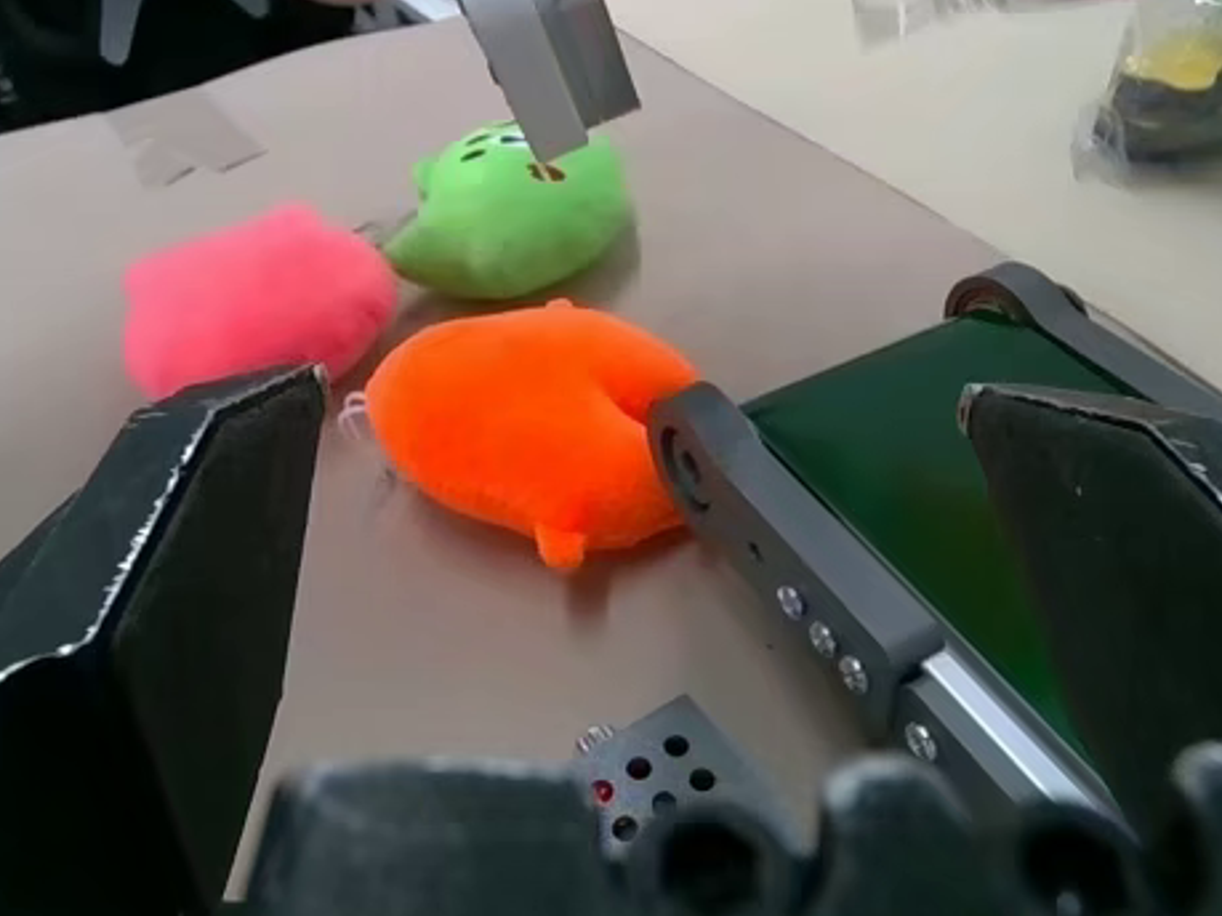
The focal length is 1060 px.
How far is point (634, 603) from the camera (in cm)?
29.8
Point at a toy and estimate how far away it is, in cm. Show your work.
Location: (515, 414)
Endpoints: (485, 519), (603, 314)
Size in pixels = √((603 − 485)² + (519 − 314)²) = 237 px
True size ≈ 7.4 cm
Depth = focal length × true size ÷ size in pixels = 1060 × 7.4 ÷ 237 = 33.1 cm
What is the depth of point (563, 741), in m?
0.268
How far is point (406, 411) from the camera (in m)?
0.311
